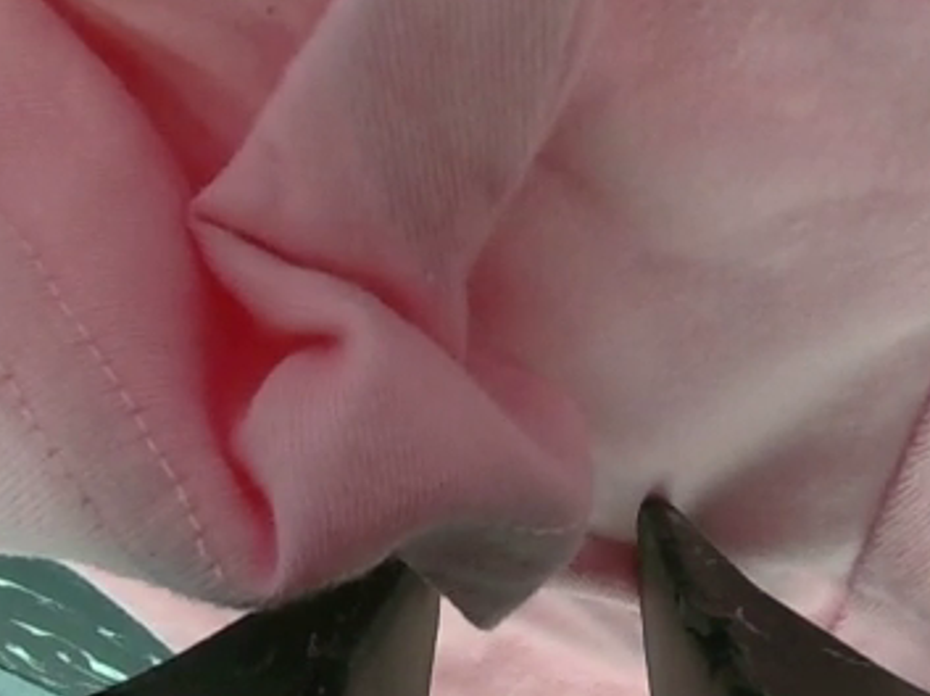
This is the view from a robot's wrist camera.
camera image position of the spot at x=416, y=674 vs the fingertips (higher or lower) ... lower
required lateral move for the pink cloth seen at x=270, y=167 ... left
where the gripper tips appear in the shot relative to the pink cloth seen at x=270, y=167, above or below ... below
